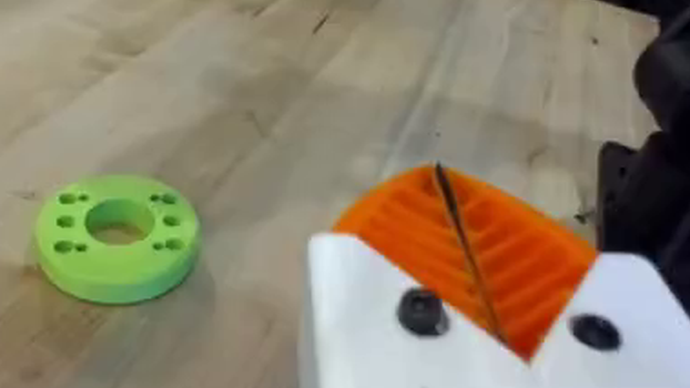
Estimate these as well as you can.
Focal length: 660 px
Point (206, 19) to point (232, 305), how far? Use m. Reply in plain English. roughly 0.352 meters
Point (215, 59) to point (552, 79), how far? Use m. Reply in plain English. roughly 0.334 meters
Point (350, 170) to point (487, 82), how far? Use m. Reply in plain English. roughly 0.222 meters
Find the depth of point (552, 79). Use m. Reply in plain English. Around 0.673 meters.
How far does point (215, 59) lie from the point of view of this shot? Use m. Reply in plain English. Roughly 0.565 meters.
